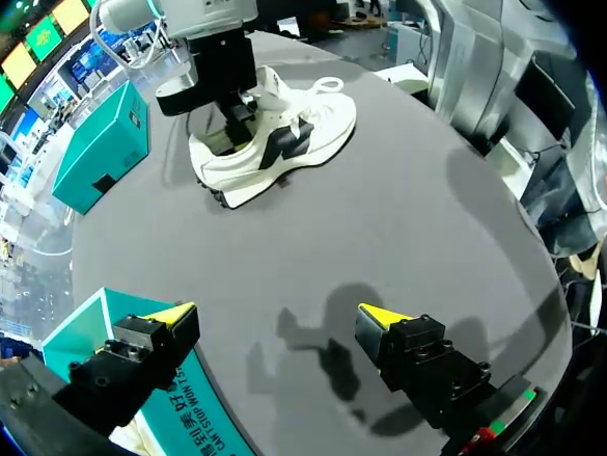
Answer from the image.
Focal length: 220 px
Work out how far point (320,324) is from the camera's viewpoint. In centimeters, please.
25.4 cm

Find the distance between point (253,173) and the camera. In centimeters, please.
29.7 cm

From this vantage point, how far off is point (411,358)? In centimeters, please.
6.5 cm

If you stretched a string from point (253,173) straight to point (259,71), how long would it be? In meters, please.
0.146 m

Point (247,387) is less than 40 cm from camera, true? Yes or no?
Yes

